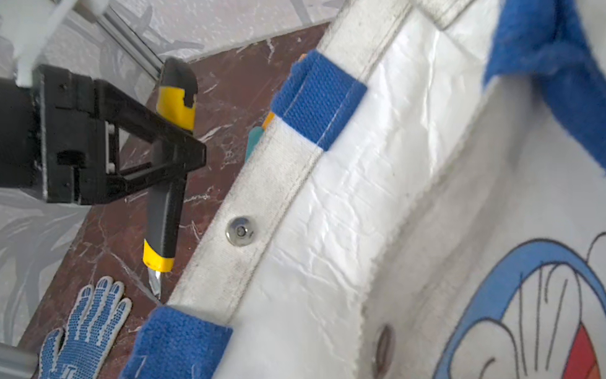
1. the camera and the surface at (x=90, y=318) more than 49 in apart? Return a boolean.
false
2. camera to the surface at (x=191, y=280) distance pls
Roughly 0.206 m.
